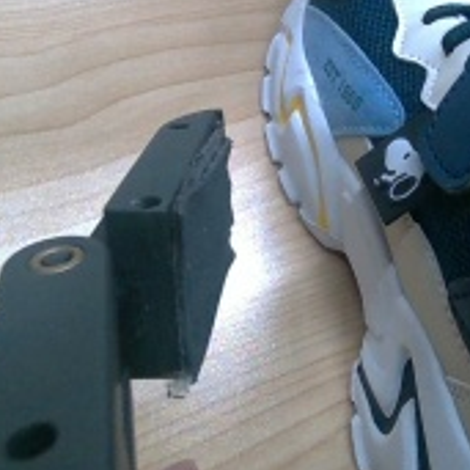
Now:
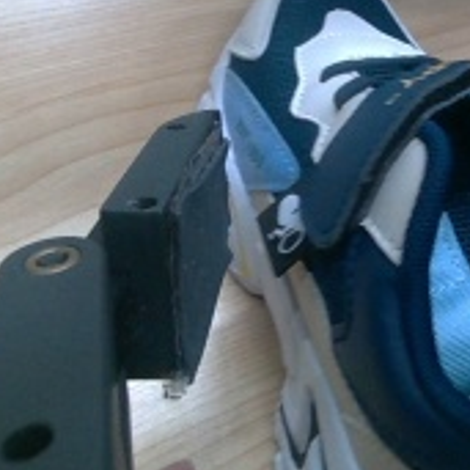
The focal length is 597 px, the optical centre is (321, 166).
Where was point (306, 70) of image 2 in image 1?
[404, 11]
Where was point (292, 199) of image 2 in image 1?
[401, 143]
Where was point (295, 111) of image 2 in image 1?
[398, 52]
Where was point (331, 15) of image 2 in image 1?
out of view
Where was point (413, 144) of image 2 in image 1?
out of view
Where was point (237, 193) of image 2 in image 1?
[322, 139]
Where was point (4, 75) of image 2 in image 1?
out of view
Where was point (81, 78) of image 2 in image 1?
[146, 7]
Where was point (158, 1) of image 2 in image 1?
out of view
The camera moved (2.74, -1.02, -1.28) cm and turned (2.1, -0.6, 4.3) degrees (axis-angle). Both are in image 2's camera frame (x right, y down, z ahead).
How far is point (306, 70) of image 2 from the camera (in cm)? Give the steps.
In image 1: (404, 11)
Lens distortion: small
With the camera's turn undone = (404, 11) rotated by (-2.1, 0.6, -4.3) degrees = (399, 28)
Disparity in x = 399 - 306 = 93 px
Pixels from centre = 399 - 321 = 78 px
Depth = (focal length * move right - pixels from centre * move ahead) / disparity = (597 * 2.74 - 78 * (-1.28)) / 93 = (1635.78 - (-99.84)) / 93 = 1735.62 / 93 = 18.7 cm
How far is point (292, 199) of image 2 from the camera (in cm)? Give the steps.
In image 1: (401, 143)
Lens distortion: small
With the camera's turn undone = (401, 143) rotated by (-2.1, 0.6, -4.3) degrees = (406, 159)
Disparity in x = 406 - 292 = 114 px
Pixels from centre = 406 - 321 = 85 px
Depth = (focal length * move right - pixels from centre * move ahead) / disparity = (597 * 2.74 - 85 * (-1.28)) / 114 = (1635.78 - (-108.8)) / 114 = 1744.58 / 114 = 15.3 cm
